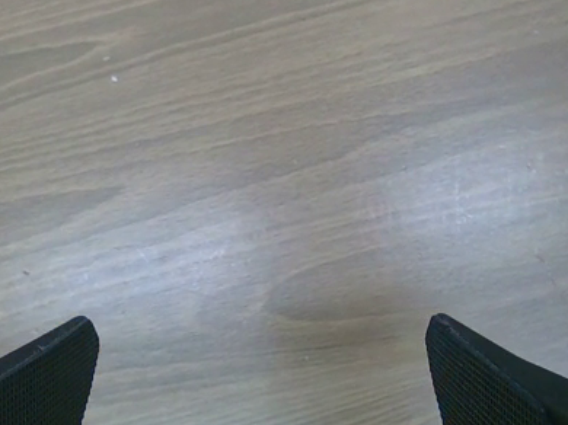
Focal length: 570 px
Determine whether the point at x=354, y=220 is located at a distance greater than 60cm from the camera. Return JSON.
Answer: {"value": false}
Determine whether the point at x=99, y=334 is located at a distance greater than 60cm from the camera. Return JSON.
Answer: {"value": false}
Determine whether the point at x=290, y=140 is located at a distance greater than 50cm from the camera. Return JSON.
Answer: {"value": false}
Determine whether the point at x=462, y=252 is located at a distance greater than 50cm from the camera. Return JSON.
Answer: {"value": false}
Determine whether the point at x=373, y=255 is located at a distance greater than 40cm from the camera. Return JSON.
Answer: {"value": false}
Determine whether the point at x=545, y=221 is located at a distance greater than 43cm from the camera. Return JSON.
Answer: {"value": false}
